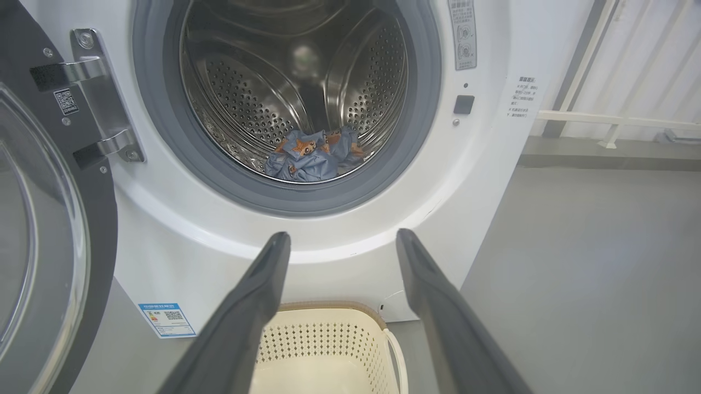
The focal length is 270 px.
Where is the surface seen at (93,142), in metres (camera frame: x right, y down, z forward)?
(-0.234, -0.042, 0.239)

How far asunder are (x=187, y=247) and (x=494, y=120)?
1.373 feet

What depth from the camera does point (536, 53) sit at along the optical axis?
10.43 inches

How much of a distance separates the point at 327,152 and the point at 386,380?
0.360 m

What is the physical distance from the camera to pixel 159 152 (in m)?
0.293

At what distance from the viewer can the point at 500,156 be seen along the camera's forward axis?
332 millimetres

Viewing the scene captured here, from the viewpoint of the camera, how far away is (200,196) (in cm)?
33.3

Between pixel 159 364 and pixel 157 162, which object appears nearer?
pixel 157 162

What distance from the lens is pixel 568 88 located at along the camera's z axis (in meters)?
1.197

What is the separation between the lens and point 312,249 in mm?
409

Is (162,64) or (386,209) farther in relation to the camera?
(386,209)

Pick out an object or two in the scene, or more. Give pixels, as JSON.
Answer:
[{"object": "washing machine door", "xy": [49, 229]}, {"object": "steel drum", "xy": [257, 82]}]

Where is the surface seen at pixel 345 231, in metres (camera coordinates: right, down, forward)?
(-0.004, 0.063, 0.399)

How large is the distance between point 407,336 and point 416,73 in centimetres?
47.6

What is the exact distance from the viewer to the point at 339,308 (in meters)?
0.432

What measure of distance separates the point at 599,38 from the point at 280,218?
57.63 inches

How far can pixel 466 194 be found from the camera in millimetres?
361

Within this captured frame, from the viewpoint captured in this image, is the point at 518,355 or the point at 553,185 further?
the point at 553,185
